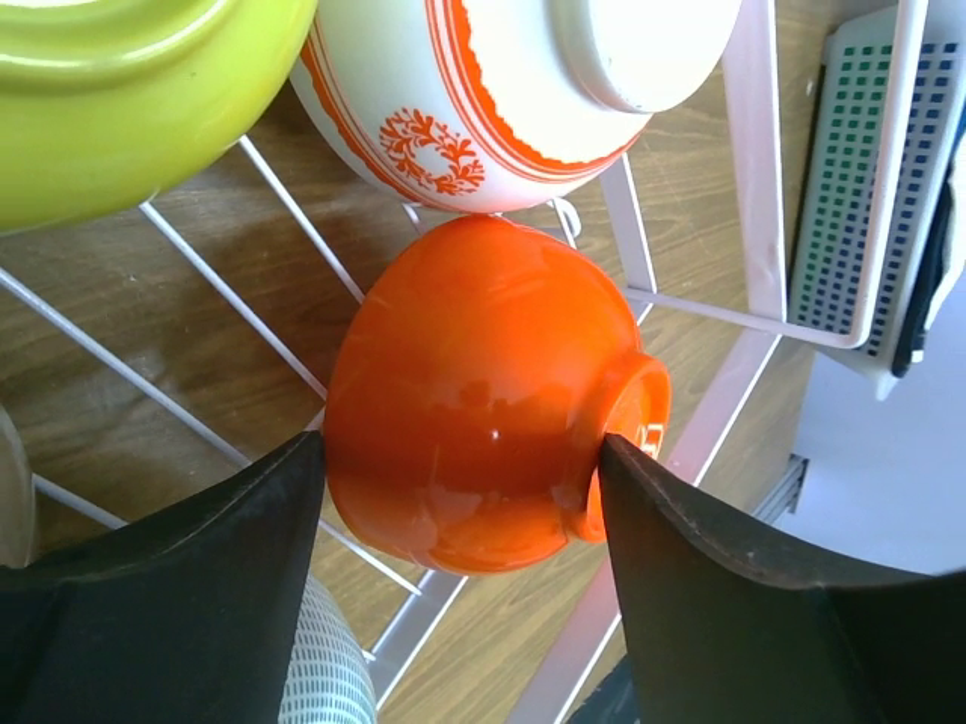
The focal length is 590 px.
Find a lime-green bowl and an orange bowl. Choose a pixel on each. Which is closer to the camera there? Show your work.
Lime-green bowl: at (126, 94), depth ≈ 6.7 cm
Orange bowl: at (491, 362), depth ≈ 12.5 cm
Comparison: 6.7 < 12.5
Closer to the camera: lime-green bowl
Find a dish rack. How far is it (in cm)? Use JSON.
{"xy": [749, 56], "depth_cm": 15.5}
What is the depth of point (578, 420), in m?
0.128
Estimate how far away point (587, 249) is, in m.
0.310
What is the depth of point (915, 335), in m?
0.481
